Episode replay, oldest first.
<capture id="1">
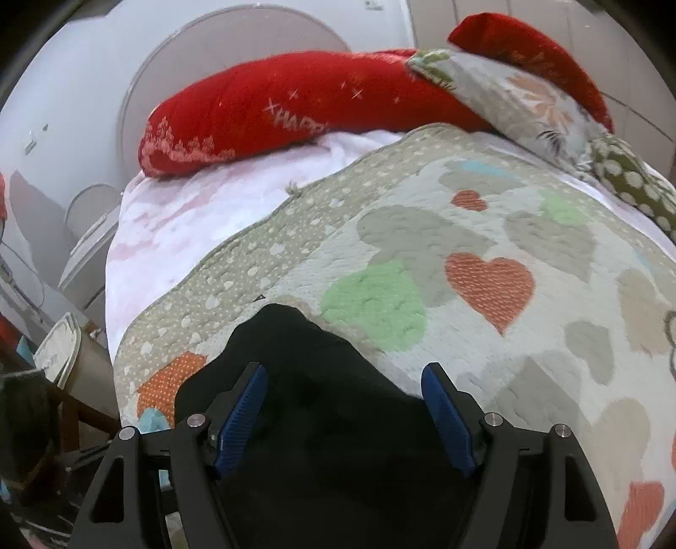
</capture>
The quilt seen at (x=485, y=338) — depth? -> 18.3 centimeters.
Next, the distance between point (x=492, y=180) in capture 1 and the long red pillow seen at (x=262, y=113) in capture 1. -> 46.8 centimeters.
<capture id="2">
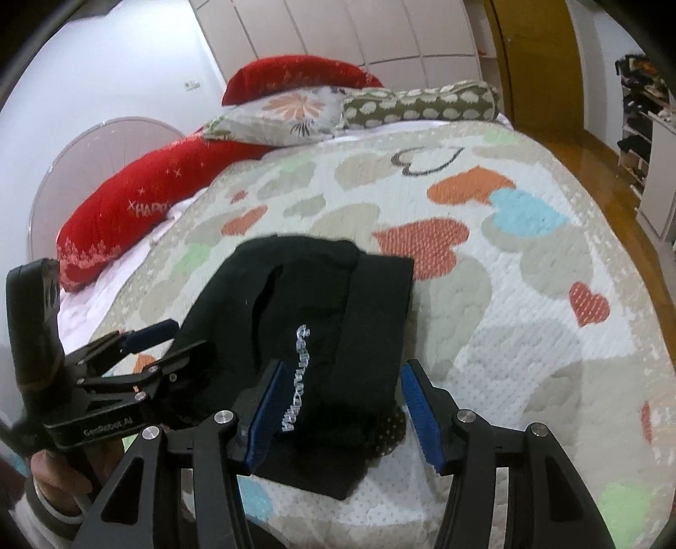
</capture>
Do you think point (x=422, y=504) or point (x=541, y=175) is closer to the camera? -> Point (x=422, y=504).
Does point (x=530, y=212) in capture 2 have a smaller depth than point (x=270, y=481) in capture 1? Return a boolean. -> False
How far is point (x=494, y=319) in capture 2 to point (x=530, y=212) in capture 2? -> 14.9 centimeters.
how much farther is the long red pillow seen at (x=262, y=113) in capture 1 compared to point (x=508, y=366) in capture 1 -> 27.2 centimeters.
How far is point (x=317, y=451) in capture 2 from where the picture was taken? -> 13.0 centimeters.
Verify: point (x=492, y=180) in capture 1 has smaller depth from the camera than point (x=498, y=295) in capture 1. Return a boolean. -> False
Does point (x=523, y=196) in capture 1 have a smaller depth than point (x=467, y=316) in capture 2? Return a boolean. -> False
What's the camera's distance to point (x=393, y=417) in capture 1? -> 13.6 centimeters.
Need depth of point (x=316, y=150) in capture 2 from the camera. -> 55.2 centimeters.
